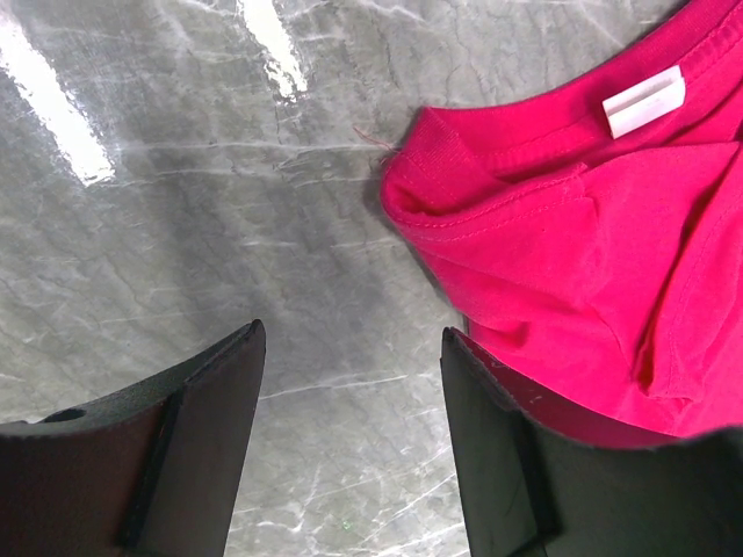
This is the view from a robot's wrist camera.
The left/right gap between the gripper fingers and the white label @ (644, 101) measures 10.6cm to the right.
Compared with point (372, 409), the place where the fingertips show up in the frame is higher.
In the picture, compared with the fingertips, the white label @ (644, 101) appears higher.
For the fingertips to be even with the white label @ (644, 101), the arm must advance 7.7cm.
